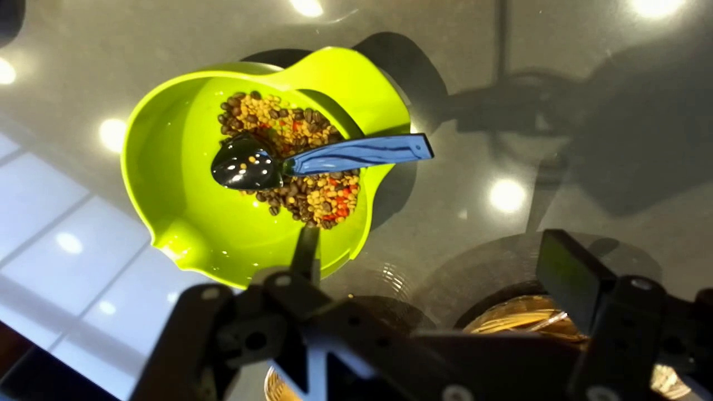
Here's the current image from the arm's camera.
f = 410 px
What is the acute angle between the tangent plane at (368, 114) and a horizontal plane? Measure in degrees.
20
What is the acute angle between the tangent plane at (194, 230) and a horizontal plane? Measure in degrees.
75
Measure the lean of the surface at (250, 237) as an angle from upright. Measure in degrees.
31
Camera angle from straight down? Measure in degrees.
35
